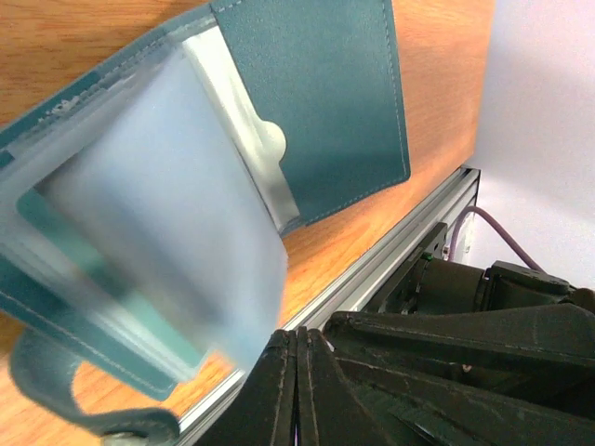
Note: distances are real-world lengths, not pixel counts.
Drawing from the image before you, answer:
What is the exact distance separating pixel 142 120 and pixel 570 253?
665mm

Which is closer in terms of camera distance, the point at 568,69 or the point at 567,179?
the point at 568,69

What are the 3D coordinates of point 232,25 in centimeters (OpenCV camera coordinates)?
(-1.9, -6.0, 11.2)

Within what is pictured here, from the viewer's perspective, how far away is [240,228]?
0.478ft

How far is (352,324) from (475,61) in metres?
0.443

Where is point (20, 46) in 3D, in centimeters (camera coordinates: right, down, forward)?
(-6.4, -4.1, 8.5)

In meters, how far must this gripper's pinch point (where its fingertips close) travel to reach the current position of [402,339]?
0.039

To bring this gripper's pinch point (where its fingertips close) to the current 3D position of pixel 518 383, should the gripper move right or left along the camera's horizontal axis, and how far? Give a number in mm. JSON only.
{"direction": "right", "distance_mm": 71}

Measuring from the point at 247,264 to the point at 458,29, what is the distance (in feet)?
1.139

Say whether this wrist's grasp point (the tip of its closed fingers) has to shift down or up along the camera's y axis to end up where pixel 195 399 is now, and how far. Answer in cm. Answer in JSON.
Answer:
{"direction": "down", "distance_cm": 4.4}

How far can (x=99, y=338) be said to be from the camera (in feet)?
0.339

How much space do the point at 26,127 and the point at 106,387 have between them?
8.6 cm

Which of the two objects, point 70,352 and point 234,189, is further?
point 234,189

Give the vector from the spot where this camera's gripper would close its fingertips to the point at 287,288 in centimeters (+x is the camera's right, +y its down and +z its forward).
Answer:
(-0.4, 0.3, 10.3)

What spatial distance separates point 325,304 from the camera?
9.59 inches

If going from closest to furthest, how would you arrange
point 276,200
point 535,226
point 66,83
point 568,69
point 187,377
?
point 66,83 < point 187,377 < point 276,200 < point 568,69 < point 535,226

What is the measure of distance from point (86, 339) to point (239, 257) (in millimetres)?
61

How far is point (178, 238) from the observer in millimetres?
112

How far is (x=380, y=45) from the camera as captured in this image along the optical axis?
0.443 ft

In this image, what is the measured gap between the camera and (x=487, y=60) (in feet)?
1.636

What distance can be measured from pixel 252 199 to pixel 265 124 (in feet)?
0.104

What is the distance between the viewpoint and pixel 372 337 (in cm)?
11.9

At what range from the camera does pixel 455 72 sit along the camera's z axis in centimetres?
37.7

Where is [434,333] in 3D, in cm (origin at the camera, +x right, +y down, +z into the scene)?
(4.3, 3.5, 11.2)

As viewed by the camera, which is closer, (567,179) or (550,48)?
(550,48)

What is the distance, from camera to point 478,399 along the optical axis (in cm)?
9.3

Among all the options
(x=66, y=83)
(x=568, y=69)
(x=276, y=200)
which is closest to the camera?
(x=66, y=83)
